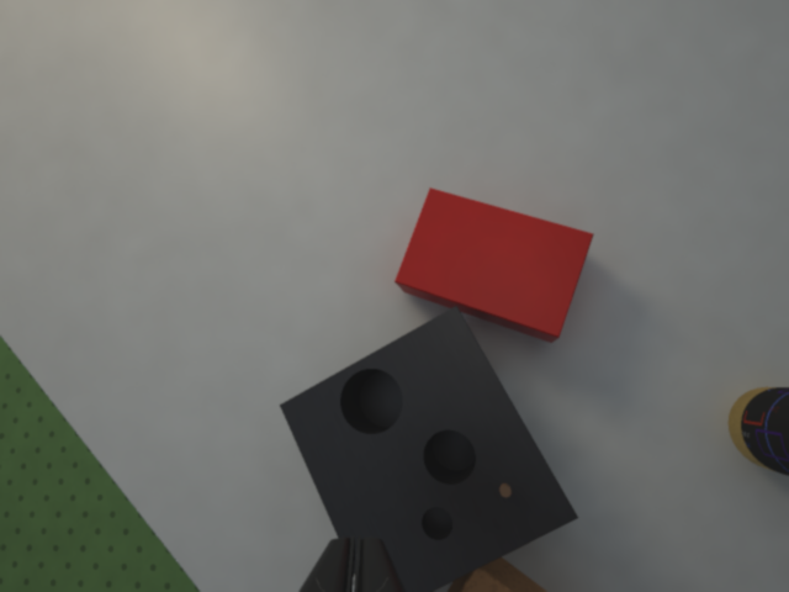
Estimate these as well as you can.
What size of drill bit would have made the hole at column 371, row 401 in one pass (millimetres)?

34

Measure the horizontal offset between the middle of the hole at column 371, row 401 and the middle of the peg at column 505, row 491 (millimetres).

80

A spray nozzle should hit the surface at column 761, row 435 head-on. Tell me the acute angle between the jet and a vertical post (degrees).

90

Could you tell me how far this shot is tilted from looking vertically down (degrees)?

15

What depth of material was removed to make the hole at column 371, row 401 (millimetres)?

40

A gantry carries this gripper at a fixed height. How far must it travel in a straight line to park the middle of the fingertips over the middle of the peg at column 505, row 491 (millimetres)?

45

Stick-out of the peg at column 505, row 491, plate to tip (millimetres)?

6

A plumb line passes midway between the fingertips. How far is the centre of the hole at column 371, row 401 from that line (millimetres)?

43

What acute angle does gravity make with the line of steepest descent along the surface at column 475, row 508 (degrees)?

90

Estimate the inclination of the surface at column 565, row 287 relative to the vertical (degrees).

90

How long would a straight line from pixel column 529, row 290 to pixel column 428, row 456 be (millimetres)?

110

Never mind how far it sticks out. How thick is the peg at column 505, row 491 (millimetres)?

5

